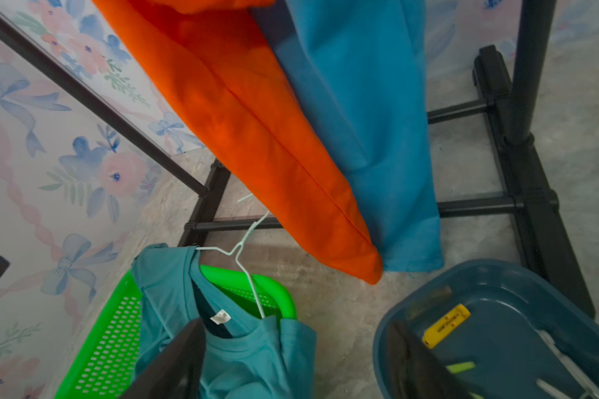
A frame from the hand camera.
How far ahead of the fingertips, along the approach axis, is the dark blue tray seen at (x=513, y=304)? A rough figure will do. Answer: 12 centimeters
On which side, left or right, of the fingers is the dark blue tray seen at (x=513, y=304)? Answer: right
